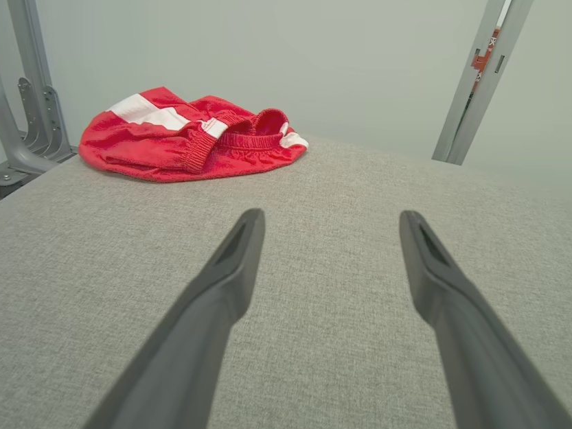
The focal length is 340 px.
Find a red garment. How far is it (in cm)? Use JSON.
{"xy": [167, 140], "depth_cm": 34.2}
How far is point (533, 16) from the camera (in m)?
0.625
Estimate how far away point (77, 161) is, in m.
0.355
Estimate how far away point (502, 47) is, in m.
0.659
